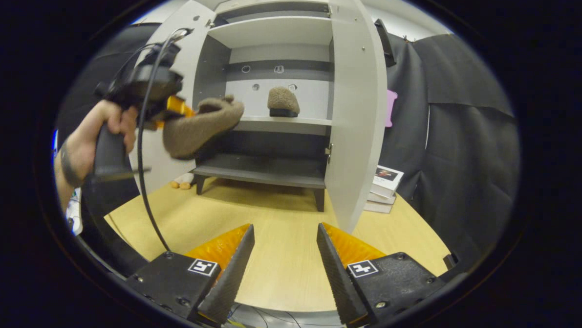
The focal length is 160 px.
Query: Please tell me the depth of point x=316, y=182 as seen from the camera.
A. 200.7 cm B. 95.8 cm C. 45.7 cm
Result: C.
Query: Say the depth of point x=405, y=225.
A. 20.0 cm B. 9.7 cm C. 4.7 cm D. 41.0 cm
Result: D.
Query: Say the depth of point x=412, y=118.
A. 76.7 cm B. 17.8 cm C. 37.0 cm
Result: A.
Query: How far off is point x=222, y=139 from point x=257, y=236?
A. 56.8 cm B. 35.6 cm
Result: A.
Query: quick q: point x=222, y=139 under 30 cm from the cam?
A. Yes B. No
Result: B.
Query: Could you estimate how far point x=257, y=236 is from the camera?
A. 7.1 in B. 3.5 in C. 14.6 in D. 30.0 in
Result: C.
